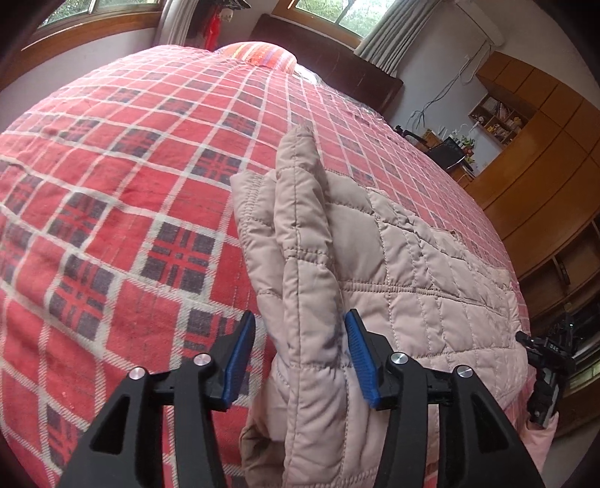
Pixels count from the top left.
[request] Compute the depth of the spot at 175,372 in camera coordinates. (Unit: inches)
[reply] 2.8 inches
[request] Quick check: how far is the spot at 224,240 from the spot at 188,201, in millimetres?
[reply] 44 millimetres
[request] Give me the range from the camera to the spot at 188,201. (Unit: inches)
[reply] 6.2 inches
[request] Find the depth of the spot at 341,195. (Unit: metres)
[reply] 0.179 metres
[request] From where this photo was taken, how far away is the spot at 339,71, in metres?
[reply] 1.907 metres
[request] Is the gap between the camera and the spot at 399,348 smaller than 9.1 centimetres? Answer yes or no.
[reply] No
